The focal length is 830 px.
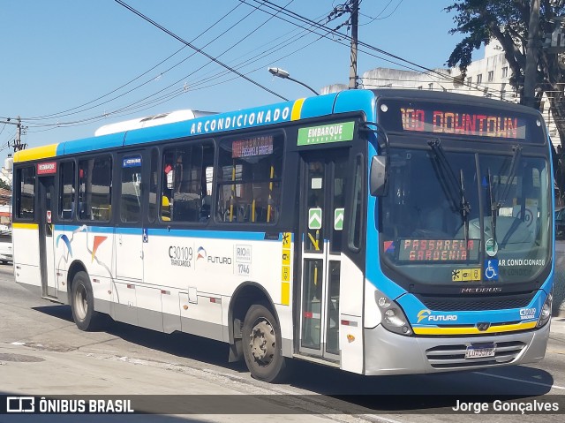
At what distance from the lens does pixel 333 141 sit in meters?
9.37

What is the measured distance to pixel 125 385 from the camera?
9680 mm

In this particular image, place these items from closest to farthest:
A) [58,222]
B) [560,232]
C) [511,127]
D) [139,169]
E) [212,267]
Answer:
[511,127], [212,267], [139,169], [58,222], [560,232]

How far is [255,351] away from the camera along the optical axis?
35.0 ft

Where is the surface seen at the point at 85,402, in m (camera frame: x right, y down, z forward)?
(-1.98, 1.91, 8.30)

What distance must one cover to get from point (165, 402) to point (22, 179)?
10.5 meters

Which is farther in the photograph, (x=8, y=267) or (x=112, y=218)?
(x=8, y=267)

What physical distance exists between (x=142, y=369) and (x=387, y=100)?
527 centimetres

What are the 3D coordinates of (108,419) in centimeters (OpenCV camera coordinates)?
(-157, 188, 747)

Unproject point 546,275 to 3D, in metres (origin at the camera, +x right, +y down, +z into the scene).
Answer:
(3.02, 0.74, 9.48)

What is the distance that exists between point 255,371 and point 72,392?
2.61 metres

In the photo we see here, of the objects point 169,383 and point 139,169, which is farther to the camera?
point 139,169

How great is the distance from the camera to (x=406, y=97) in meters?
9.06

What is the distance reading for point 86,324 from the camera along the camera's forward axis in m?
15.4

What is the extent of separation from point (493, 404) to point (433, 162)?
2852 mm

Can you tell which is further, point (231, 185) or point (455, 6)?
point (455, 6)

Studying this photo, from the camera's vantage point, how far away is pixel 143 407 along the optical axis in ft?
27.2

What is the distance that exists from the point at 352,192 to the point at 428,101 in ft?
4.38

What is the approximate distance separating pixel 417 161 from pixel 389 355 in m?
2.08

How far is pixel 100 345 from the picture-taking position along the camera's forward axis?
46.4ft

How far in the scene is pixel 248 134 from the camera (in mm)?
10883

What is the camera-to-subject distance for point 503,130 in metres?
9.51

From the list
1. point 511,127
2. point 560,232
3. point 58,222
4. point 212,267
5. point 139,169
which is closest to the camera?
point 511,127
